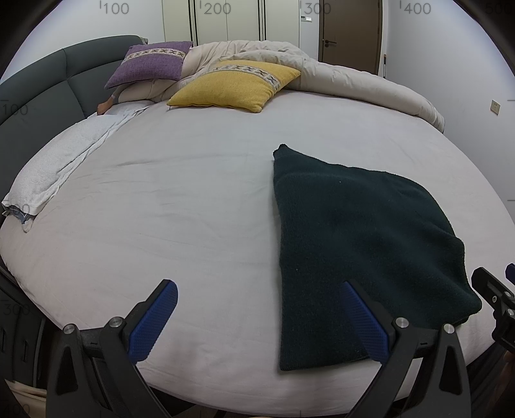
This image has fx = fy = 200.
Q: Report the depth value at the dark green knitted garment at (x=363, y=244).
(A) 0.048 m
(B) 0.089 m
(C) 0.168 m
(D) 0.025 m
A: (C) 0.168 m
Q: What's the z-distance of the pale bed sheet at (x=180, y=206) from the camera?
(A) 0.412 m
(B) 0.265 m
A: (B) 0.265 m
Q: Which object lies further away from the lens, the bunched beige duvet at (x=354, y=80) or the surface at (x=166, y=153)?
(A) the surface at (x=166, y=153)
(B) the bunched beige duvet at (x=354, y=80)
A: (B) the bunched beige duvet at (x=354, y=80)
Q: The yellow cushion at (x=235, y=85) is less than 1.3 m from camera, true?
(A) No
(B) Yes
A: (B) Yes
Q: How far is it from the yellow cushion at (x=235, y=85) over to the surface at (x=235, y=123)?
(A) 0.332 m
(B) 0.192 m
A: (B) 0.192 m
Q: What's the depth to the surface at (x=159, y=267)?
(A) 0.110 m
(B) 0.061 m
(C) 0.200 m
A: (C) 0.200 m
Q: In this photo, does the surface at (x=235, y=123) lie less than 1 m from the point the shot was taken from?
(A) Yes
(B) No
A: (A) Yes
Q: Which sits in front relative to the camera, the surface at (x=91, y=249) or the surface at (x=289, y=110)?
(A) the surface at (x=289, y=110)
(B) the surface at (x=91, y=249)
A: (B) the surface at (x=91, y=249)
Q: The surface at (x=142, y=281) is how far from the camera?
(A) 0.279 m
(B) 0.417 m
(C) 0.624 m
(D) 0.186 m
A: (D) 0.186 m
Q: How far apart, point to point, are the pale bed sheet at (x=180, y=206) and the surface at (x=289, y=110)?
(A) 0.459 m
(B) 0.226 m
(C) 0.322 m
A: (A) 0.459 m
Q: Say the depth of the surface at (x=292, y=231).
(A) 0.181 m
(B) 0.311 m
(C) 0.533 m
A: (A) 0.181 m
